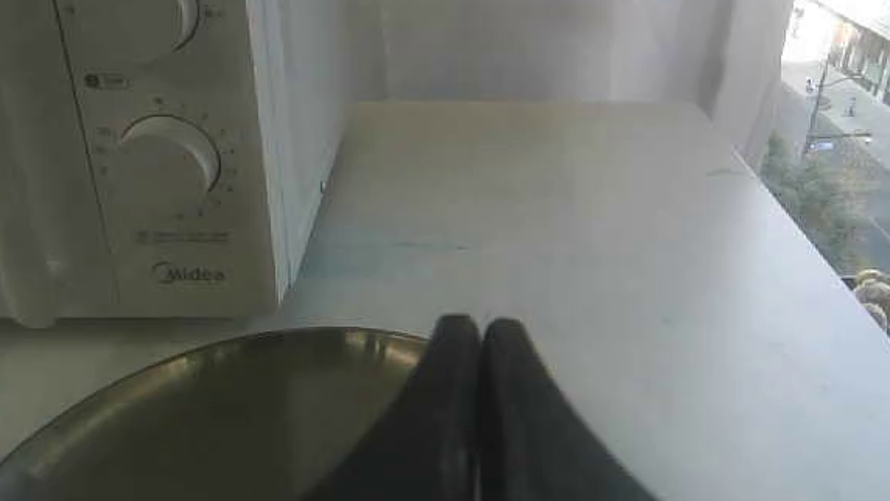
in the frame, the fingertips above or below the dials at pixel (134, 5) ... below
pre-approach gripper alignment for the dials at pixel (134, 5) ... left 14.4 centimetres; up 2.4 centimetres
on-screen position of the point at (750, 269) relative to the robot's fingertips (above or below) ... above
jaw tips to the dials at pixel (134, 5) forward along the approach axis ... 23.3 centimetres
